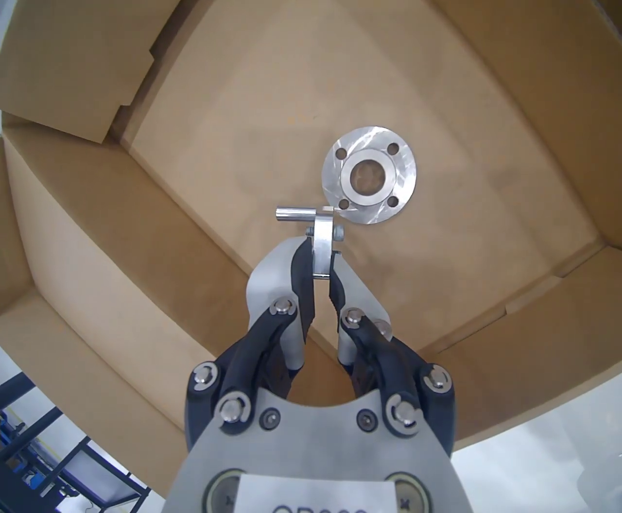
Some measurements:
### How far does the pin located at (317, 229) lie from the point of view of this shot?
0.127m

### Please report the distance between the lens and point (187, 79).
0.158m

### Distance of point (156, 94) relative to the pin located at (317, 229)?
0.165m

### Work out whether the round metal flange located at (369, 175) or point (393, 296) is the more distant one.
point (393, 296)

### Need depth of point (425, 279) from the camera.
0.164m

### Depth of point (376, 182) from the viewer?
0.148m

